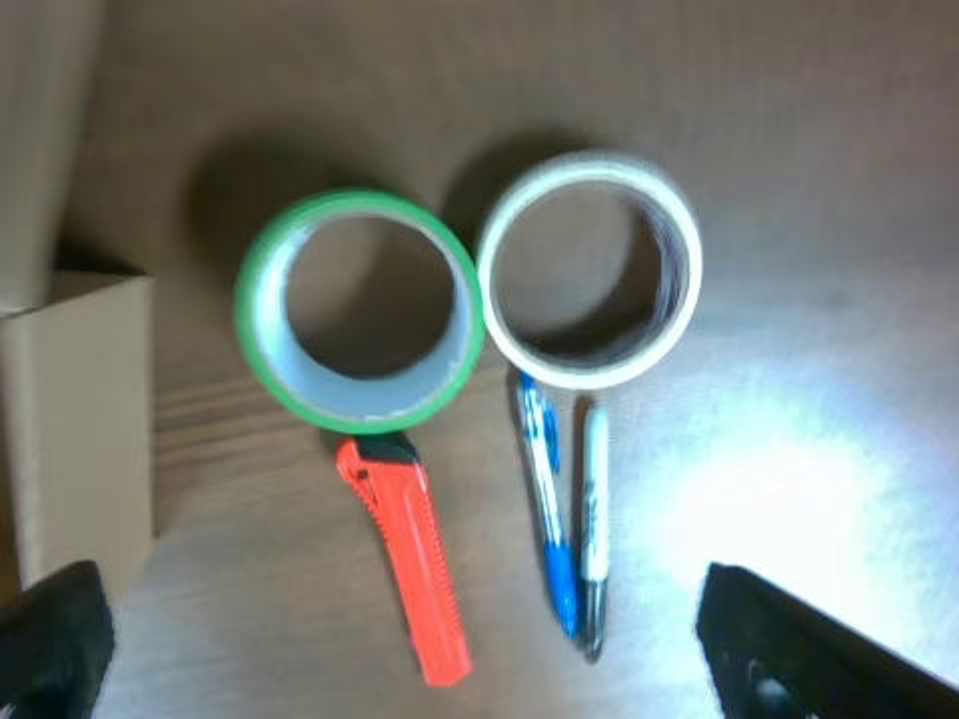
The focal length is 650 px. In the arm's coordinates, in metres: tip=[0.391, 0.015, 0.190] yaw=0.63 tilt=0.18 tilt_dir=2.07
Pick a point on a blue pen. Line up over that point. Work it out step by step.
Blue pen: pixel (532, 402)
Spot straight below the gripper: (401, 325)
Gap right in the image ≈ 0.059 m
Gap up in the image ≈ -0.034 m
Image right, in the arm's axes = (cos(yaw), sin(yaw)) = (cos(0.63), sin(0.63)) = (0.808, 0.589)
Image up, in the arm's axes = (-sin(yaw), cos(yaw)) = (-0.589, 0.808)
Move = gap right × image right + gap up × image up = 0.059 × (0.808, 0.589) + (-0.034) × (-0.589, 0.808) = (0.068, 0.007) m
New position = tip + move = (0.391, 0.015) + (0.068, 0.007) = (0.459, 0.022) m
Distance to move = √(0.068² + 0.007²) = 0.068 m
Lined up to begin with (within 0.02 m)? 0.068 ≥ 0.02, so no
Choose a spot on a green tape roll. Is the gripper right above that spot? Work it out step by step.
Green tape roll: pixel (342, 402)
Spot straight below the gripper: (401, 325)
Gap right in the image ≈ -0.024 m
Gap up in the image ≈ -0.025 m
Image right, in the arm's axes = (cos(yaw), sin(yaw)) = (cos(0.63), sin(0.63)) = (0.808, 0.589)
Image up, in the arm's axes = (-sin(yaw), cos(yaw)) = (-0.589, 0.808)
Move = gap right × image right + gap up × image up = -0.024 × (0.808, 0.589) + (-0.025) × (-0.589, 0.808) = (-0.005, -0.034) m
New position = tip + move = (0.391, 0.015) + (-0.005, -0.034) = (0.386, -0.019) m
Distance to move = √((-0.005)² + (-0.034)²) = 0.034 m
Lined up (within 0.02 m)? 0.034 ≥ 0.02, so no
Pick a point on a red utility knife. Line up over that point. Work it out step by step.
Red utility knife: pixel (378, 462)
Spot straight below the gripper: (401, 325)
Gap right in the image ≈ -0.010 m
Gap up in the image ≈ -0.060 m
Image right, in the arm's axes = (cos(yaw), sin(yaw)) = (cos(0.63), sin(0.63)) = (0.808, 0.589)
Image up, in the arm's axes = (-sin(yaw), cos(yaw)) = (-0.589, 0.808)
Move = gap right × image right + gap up × image up = -0.010 × (0.808, 0.589) + (-0.060) × (-0.589, 0.808) = (0.027, -0.054) m
New position = tip + move = (0.391, 0.015) + (0.027, -0.054) = (0.418, -0.039) m
Distance to move = √(0.027² + (-0.054)²) = 0.060 m
Lined up to begin with (within 0.02 m)? 0.060 ≥ 0.02, so no
